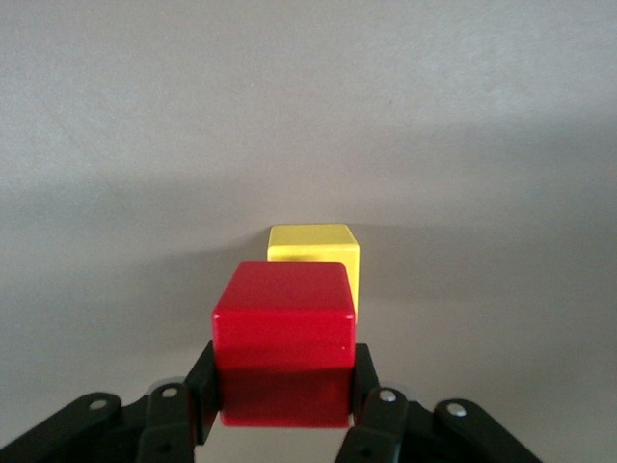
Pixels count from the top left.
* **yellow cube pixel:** (x=313, y=254)
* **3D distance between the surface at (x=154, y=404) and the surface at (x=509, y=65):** 26.0 centimeters.
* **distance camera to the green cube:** No green cube visible.
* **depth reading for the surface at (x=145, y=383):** 27.7 centimeters.
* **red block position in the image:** (x=281, y=342)
